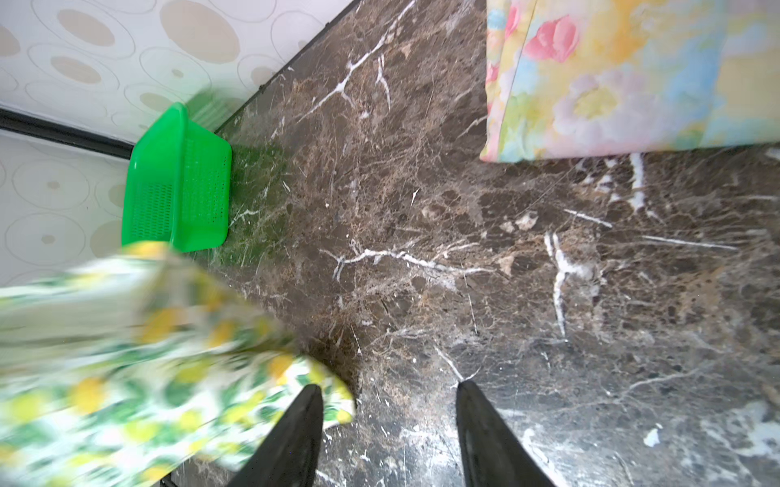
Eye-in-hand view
- nearer jaws the pastel floral skirt at (x=613, y=76) vs the lemon cloth at (x=150, y=372): the lemon cloth
